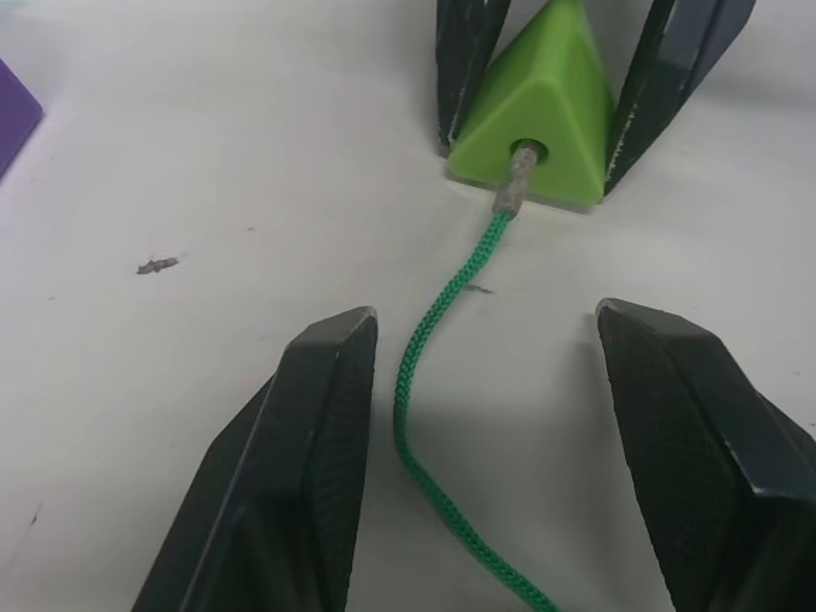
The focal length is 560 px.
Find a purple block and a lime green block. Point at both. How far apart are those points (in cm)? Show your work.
Purple block: at (12, 109), depth: about 11.1 cm
Lime green block: at (543, 92), depth: about 9.6 cm
Gap across the image: about 10.4 cm
Depth gap = 11.1 - 9.6 = 1.5 cm
Total distance = sqrt(gap across the image^2 + depth gap^2) = sqrt(10.4^2 + 1.5^2) = 10.5 cm
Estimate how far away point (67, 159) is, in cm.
11.8
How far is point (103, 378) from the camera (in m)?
0.096
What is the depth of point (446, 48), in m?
0.103
